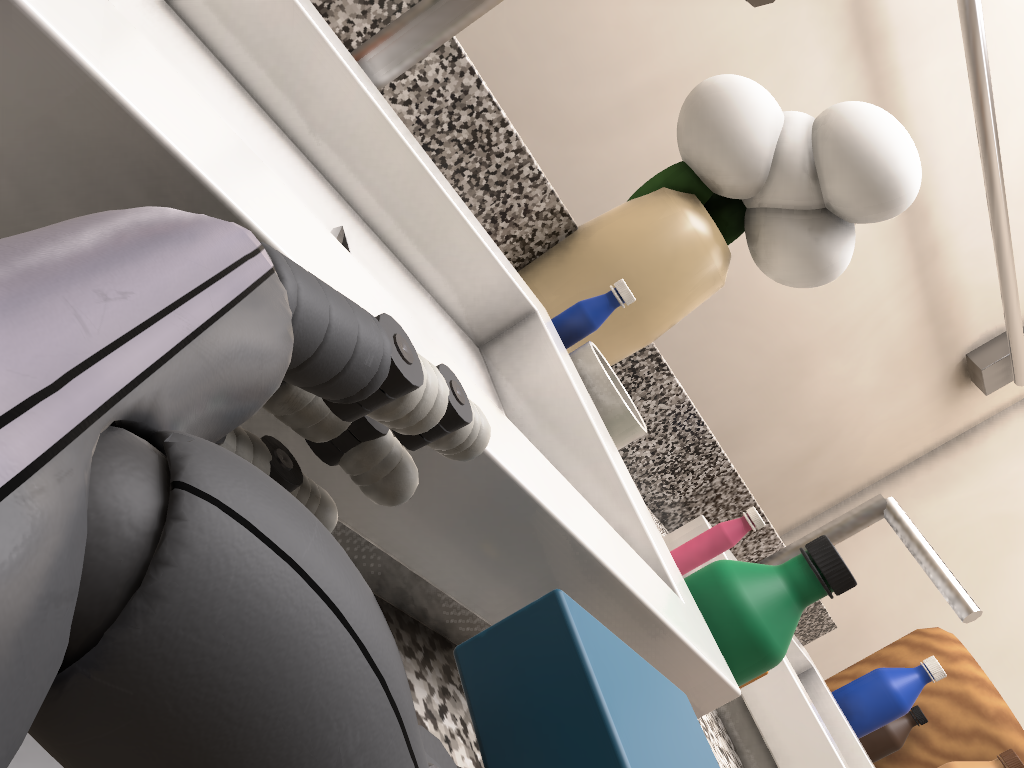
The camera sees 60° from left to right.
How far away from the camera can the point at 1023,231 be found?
1.604m

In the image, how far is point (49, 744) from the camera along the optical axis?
0.074m

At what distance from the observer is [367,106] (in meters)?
0.477

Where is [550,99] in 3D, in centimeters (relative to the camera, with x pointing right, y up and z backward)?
(5.0, 37.0, -115.5)

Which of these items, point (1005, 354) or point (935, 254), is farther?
point (1005, 354)

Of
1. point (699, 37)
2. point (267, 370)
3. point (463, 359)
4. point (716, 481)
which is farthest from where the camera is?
point (716, 481)

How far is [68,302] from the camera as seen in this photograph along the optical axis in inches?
3.06

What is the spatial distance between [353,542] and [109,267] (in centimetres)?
23.0

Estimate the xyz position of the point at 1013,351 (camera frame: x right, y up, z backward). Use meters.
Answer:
(0.958, 0.062, -1.697)

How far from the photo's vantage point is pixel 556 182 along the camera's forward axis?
1245 millimetres

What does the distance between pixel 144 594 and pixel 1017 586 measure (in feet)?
6.737

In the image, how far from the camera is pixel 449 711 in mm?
333

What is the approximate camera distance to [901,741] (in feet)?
4.234

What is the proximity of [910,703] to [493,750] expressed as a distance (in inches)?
45.17

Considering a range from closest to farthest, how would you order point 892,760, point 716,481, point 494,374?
point 494,374, point 716,481, point 892,760

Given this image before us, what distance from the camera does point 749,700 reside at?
79.5 centimetres

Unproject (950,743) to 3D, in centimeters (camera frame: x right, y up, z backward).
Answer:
(65.1, -53.3, -131.8)

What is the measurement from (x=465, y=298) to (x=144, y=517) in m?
0.517

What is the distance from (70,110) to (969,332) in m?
1.881

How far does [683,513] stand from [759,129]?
63.0 cm

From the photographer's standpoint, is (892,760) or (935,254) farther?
(935,254)

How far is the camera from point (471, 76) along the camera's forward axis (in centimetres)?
73.9
